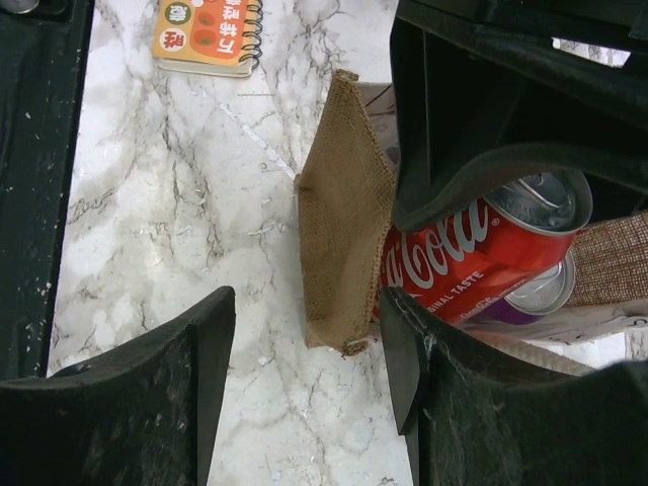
the red can near (458, 265) left/right of gripper - right
forward reach from the fingertips to the red can near (458, 265) - 1.0 cm
